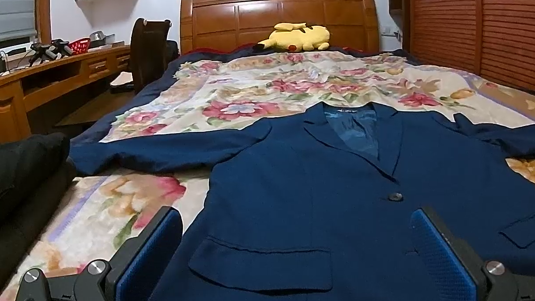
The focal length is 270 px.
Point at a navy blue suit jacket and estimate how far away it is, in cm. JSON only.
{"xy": [324, 190], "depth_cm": 29.9}
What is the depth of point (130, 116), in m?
0.685
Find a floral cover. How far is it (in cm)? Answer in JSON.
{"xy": [257, 93], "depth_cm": 84.7}
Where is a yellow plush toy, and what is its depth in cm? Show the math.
Position in the image: (297, 38)
Opposite edges: (269, 36), (330, 38)
Apparent size = sqrt((330 - 269)^2 + (38 - 36)^2) = 61 px
True size: about 37.0 cm
Depth = focal length * true size / apparent size = 270 * 37.0 / 61 = 163.8 cm
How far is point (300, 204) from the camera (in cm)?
27.6
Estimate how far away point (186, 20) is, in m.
1.634
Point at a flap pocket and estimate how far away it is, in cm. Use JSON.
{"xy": [262, 268], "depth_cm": 19.9}
